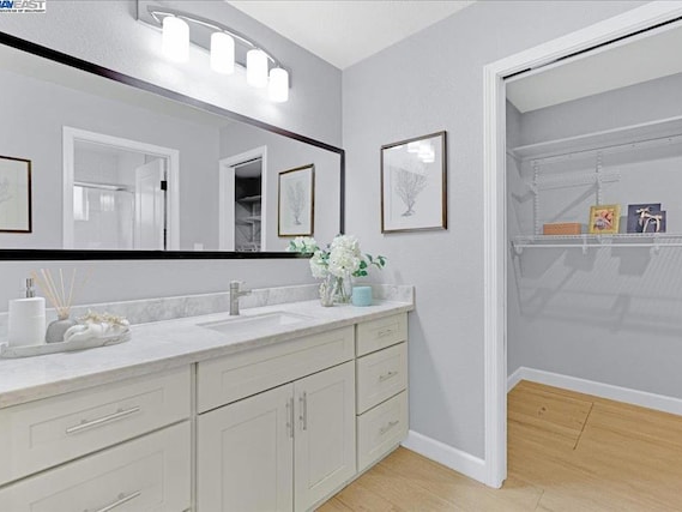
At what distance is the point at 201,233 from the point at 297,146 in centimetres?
81

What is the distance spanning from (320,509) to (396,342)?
870 millimetres

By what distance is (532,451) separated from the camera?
2.07m

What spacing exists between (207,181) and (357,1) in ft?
3.96

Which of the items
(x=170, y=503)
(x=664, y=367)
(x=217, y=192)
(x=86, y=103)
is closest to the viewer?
(x=170, y=503)

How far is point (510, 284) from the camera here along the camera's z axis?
2.96 meters

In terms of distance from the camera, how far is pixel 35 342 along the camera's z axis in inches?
44.2

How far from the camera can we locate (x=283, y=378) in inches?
56.4

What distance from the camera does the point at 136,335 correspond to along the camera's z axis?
4.45 ft

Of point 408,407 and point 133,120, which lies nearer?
point 133,120

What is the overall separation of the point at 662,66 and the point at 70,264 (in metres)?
3.55

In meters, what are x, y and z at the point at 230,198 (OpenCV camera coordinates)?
(-0.57, -0.30, 1.90)

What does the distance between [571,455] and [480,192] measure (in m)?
1.60

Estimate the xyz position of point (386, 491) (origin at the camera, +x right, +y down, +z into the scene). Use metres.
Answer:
(0.22, 1.13, 1.74)

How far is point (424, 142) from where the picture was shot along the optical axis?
2.04 metres

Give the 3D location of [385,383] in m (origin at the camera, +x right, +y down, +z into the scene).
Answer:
(0.24, 0.69, 1.95)

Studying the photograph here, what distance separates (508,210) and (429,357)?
1.50m

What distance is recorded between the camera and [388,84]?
2241 millimetres

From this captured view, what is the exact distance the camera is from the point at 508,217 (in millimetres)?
2880

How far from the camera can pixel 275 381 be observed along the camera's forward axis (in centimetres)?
140

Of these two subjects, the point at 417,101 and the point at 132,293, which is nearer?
the point at 132,293

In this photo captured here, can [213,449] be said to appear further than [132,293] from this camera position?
No

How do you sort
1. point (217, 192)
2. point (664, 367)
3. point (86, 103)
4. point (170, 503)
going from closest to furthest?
point (170, 503) < point (86, 103) < point (217, 192) < point (664, 367)
